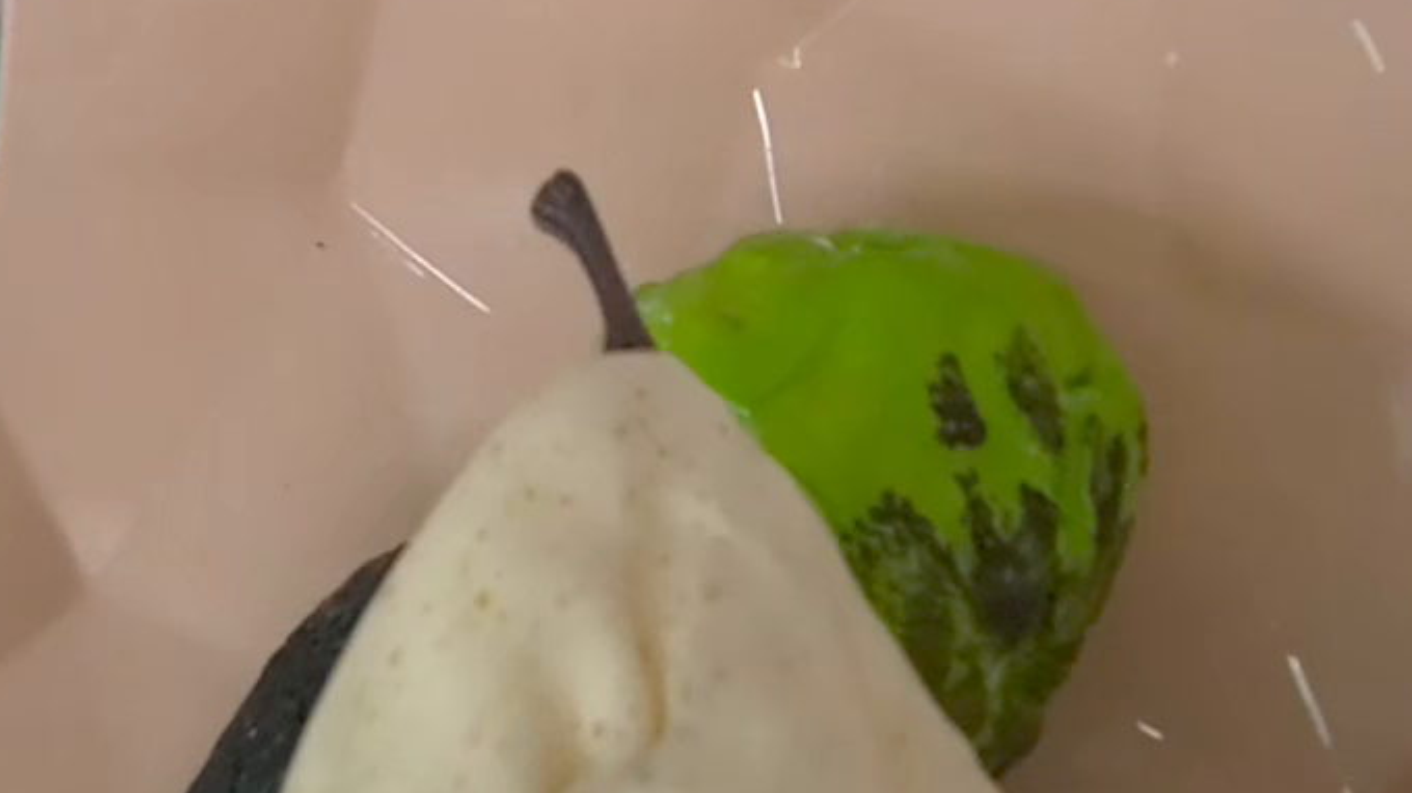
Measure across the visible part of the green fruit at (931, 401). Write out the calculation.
Actual size ≈ 5.2 cm
Opposite edges: (802, 233), (1100, 619)
Size in the image = √((1100 - 802)² + (619 - 233)²) = 488 px
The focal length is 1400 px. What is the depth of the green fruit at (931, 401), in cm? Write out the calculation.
Distance = focal length · actual size / size in the image = 1400 · 5.2 / 488 = 14.9 cm
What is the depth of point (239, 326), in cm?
21.7
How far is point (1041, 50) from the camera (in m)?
0.195
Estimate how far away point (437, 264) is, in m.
0.224
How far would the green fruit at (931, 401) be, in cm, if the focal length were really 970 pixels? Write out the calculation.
Distance = focal length · actual size / size in the image = 970 · 5.2 / 488 = 10.3 cm
